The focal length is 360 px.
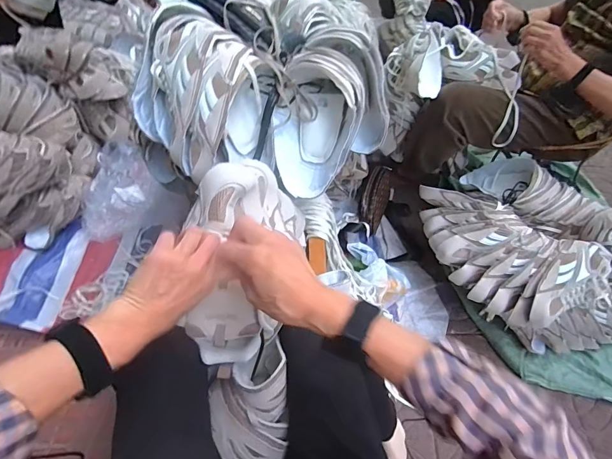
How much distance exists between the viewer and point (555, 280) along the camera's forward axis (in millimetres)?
741

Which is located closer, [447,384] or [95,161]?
[447,384]

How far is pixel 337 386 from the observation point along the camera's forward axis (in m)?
0.471

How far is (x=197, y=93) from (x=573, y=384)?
1074 millimetres

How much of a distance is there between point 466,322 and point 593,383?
33.0cm

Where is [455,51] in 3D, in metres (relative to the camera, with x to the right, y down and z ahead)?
(0.395, -0.466, 0.911)

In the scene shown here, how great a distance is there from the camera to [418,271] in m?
1.071

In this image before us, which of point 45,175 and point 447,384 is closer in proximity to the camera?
point 447,384

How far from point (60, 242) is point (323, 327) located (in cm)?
107.3

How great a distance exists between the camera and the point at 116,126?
1.231m

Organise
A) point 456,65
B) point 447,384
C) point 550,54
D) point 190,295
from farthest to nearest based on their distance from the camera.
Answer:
point 456,65 → point 550,54 → point 190,295 → point 447,384

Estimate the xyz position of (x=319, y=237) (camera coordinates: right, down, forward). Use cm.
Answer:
(3.2, 1.7, 77.2)

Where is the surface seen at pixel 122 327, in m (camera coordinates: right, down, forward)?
(-0.161, 0.088, 0.344)

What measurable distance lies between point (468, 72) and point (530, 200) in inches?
14.71

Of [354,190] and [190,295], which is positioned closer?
[190,295]

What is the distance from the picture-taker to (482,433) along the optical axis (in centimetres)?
25.0

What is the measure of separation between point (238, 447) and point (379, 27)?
1620 millimetres

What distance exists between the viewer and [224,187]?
47.3 cm

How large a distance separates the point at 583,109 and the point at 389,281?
2.196 feet

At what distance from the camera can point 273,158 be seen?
723mm

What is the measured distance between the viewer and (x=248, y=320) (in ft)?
1.466

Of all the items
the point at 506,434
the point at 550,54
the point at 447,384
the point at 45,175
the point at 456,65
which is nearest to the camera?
the point at 506,434

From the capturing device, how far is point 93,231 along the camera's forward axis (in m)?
1.090
